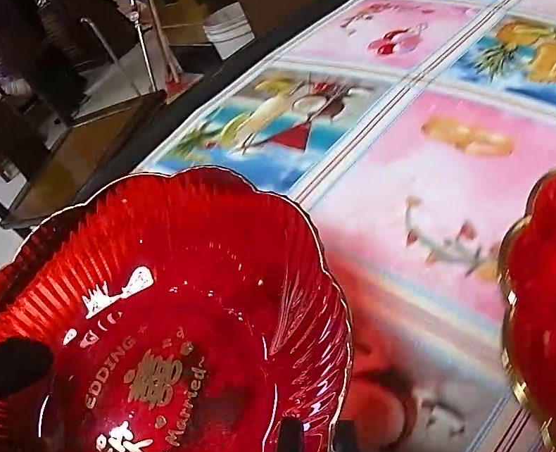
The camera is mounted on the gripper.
Please tell me the depth of the worktop @ [477, 173] as seen from the camera. Use centimeters. A rough figure will do. Leave out the unit.
20
How far back from the lens is the spot at [536, 436], in centimeters? A rough figure will do. Leave out the unit.
11
Of the spot at [228, 409] and the spot at [260, 53], which lies nearer to the camera?
spot at [228, 409]
How far does the spot at [87, 401] lie from the point of view of this shot, in centimeters? A rough figure will do. Leave out the unit.
19
What's the z-distance of the spot at [234, 36] from the camera, in centimeters? A rough figure will do. Leave out the unit.
183
Judging from the image, how far is the worktop @ [477, 173] from the spot at [276, 347], in centimeters? A rough figure will do. Leave out the unit.
13
how far is it the spot at [228, 409] to the spot at [471, 173]
Use centimeters. A rough figure will do. Leave out the unit.
16
